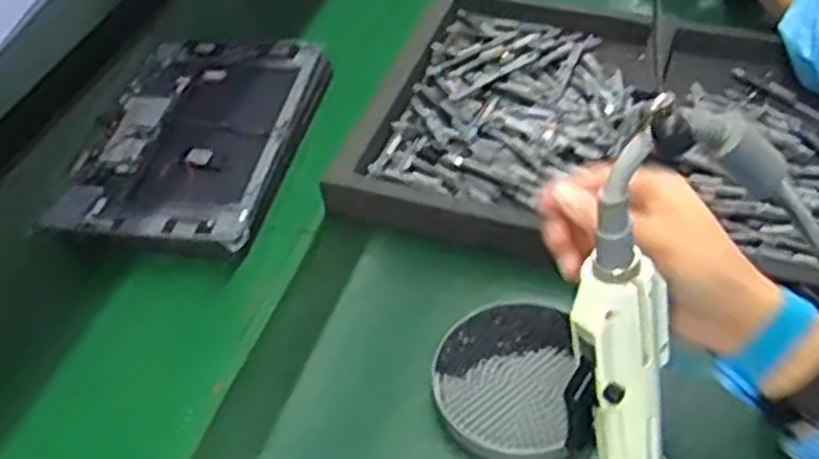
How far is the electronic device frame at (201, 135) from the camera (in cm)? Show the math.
Endpoints: (39, 223), (326, 57)
True span: about 28.0 cm
Span in the image = sqrt((326 - 39)^2 + (223 - 57)^2) = 332 px
Focal length: about 830 px
Depth = focal length * true span / span in the image = 830 * 28.0 / 332 = 70.0 cm
